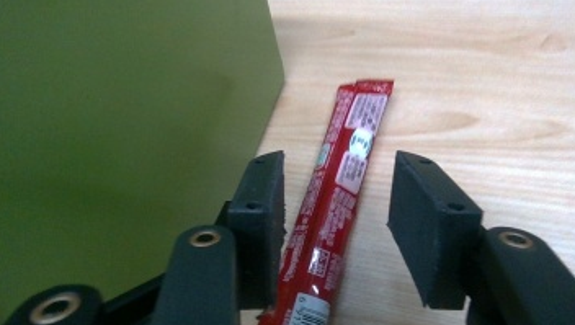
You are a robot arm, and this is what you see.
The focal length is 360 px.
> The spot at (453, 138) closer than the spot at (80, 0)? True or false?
False
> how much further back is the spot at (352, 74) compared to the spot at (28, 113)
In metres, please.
0.126 meters
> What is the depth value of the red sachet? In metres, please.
0.137 meters
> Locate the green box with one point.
(105, 118)
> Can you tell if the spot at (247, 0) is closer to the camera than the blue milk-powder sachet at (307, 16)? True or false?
I can't tell, because I don't see any blue milk-powder sachet.
